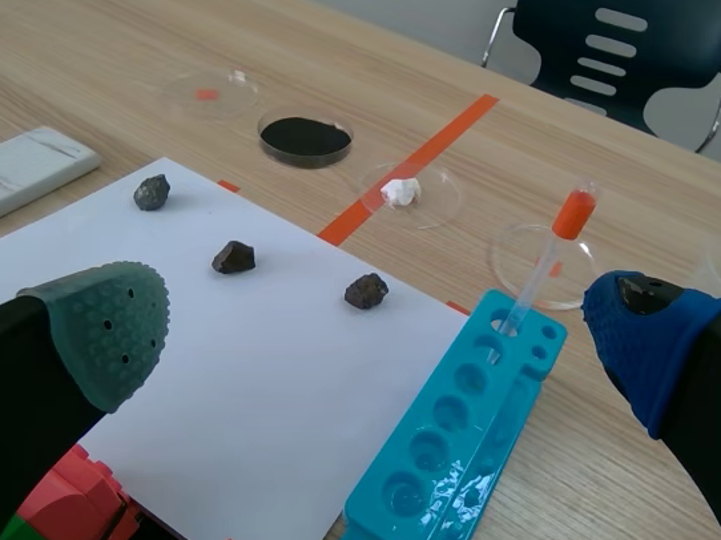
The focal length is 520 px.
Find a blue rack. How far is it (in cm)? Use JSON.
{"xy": [413, 511], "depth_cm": 20.8}
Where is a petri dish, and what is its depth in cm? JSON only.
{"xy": [303, 137], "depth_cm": 49.1}
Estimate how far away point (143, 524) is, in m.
0.252
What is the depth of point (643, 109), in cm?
121.1
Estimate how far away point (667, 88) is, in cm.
113.0
